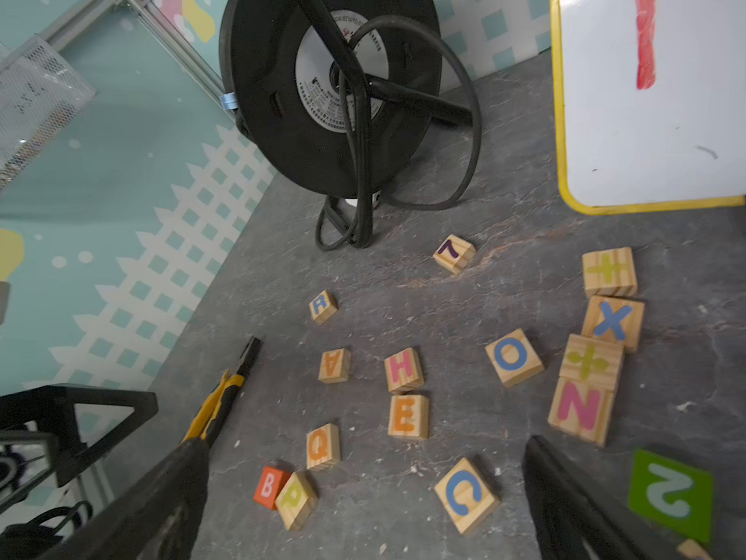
<question>Check whether the width of the block at (461, 490) is under 59 mm. (Y/N)</question>
<answer>Y</answer>
<question>what is distance of the block at (461, 490) to the camera
(Unit: millimetres)</question>
<answer>218 mm</answer>
